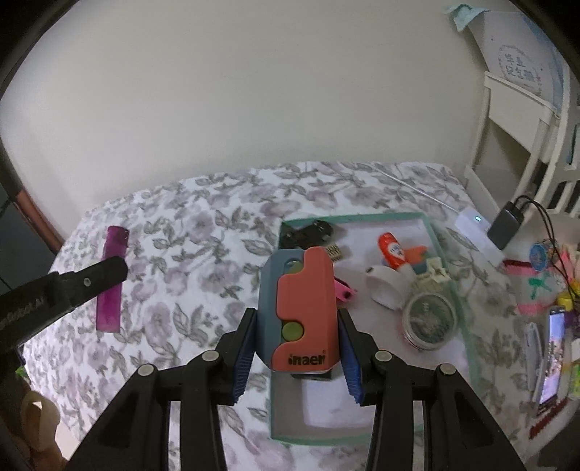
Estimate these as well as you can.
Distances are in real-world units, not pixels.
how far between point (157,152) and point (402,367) That's roughly 66.9 cm.
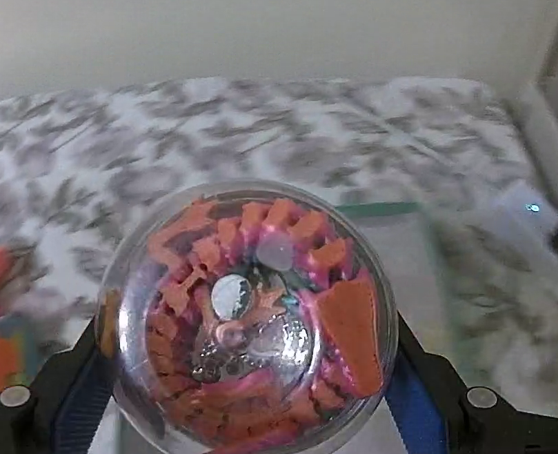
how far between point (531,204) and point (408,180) That's roughly 11.9 cm.
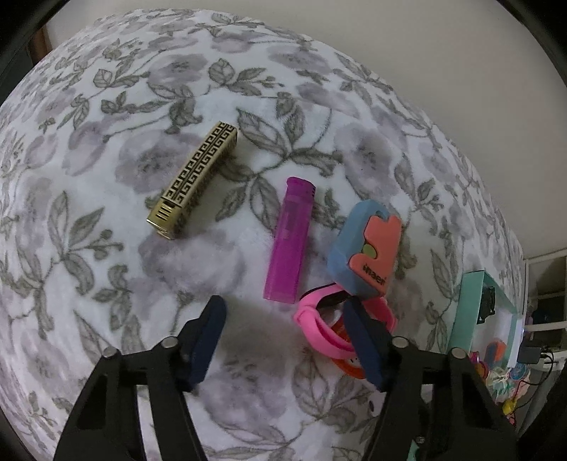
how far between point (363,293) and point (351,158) That's roughly 11.1 cm.
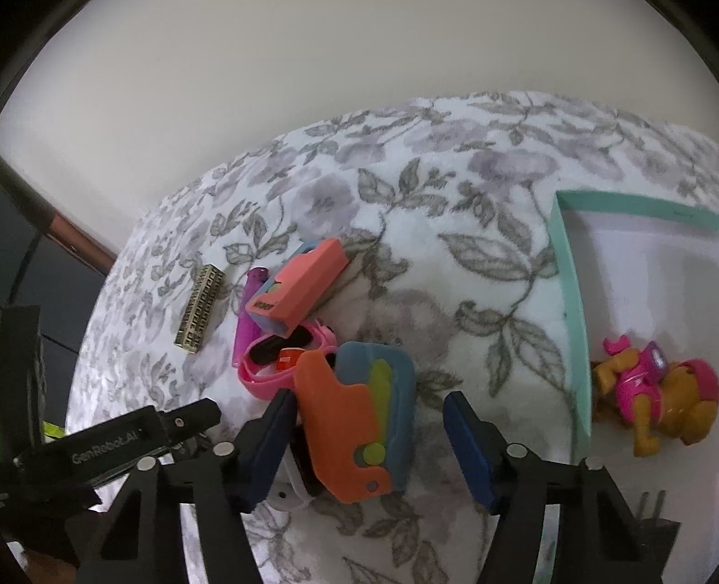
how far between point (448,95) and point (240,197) That's roughly 27.5 cm.
